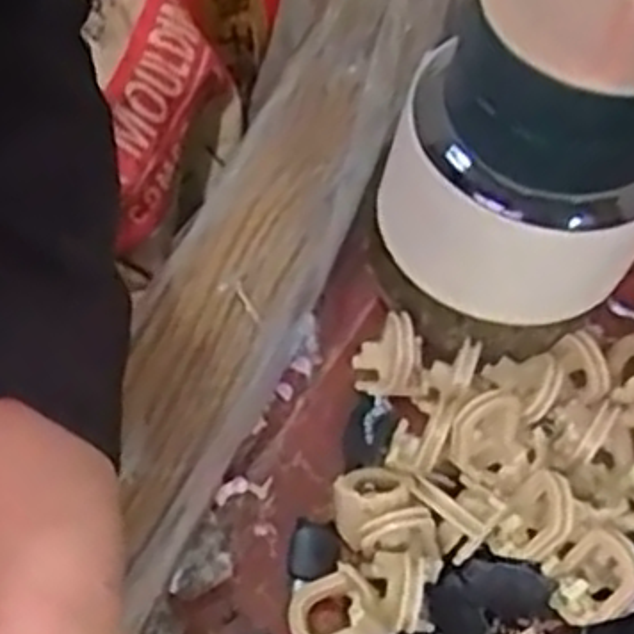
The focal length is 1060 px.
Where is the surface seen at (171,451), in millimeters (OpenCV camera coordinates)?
(-41, 38, 299)

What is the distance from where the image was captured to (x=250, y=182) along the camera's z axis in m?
0.360

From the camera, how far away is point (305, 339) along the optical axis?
0.337m

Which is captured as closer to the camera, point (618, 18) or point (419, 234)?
point (618, 18)

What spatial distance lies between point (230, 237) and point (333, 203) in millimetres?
36

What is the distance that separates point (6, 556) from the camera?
8.39 inches

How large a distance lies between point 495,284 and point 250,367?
74mm

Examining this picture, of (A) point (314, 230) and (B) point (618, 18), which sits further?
(A) point (314, 230)

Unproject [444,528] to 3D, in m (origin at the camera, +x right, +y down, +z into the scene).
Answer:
(0.036, 0.060, 0.300)

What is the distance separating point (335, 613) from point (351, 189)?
143 mm

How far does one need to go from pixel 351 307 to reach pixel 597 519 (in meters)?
0.103

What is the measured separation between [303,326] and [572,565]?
10.6 cm

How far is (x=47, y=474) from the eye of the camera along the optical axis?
0.224 m

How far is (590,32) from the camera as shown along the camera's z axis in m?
0.265

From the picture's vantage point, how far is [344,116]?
1.240 feet

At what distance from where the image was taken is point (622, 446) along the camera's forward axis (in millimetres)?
325

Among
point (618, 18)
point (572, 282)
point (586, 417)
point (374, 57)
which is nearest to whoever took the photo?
point (618, 18)

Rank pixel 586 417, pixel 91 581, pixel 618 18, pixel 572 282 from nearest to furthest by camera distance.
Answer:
pixel 91 581 → pixel 618 18 → pixel 572 282 → pixel 586 417

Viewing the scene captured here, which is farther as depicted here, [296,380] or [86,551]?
[296,380]

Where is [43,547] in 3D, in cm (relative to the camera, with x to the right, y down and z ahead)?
(-5.7, 4.8, 21.3)

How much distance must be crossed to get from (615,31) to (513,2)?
0.026 meters

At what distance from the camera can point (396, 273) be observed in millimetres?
334

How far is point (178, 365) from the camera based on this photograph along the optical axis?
1.033ft
